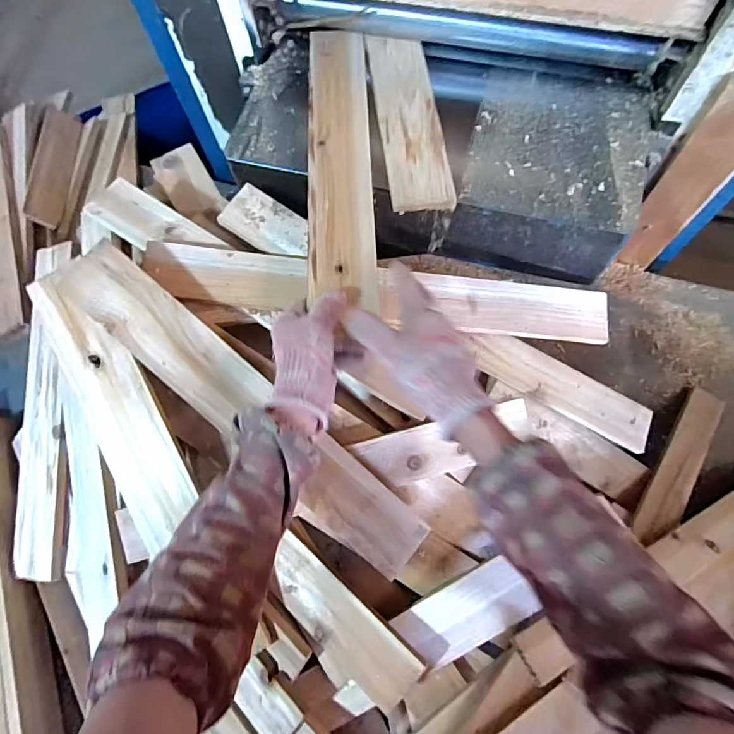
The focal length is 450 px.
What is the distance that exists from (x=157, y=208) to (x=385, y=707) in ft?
2.19

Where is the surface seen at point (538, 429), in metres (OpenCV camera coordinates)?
(0.237, 0.086, 0.627)

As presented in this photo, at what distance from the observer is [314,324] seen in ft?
1.42

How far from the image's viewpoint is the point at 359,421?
0.56 m

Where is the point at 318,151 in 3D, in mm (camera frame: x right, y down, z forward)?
(-61, -270, 566)

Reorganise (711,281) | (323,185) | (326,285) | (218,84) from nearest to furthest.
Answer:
(326,285) → (323,185) → (218,84) → (711,281)

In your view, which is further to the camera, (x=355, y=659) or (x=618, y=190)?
(x=618, y=190)

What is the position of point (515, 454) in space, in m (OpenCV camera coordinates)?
(0.115, 0.067, 0.348)

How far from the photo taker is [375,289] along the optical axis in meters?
0.49

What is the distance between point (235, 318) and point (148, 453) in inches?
7.43

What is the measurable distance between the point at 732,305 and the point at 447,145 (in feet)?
1.82

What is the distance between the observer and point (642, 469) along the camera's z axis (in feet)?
2.12

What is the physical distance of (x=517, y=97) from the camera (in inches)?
24.38

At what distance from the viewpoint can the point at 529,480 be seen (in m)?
0.34

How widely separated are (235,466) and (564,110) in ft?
2.00

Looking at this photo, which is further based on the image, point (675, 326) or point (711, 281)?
point (711, 281)

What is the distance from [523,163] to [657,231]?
28.7 cm

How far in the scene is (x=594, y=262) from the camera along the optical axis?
23.16 inches

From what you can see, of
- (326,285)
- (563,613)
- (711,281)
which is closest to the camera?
(563,613)

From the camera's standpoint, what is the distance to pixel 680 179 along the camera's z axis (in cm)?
61.8

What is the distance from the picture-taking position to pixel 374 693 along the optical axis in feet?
1.61

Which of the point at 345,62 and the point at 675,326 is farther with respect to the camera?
the point at 675,326

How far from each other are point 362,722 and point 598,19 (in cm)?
88.3
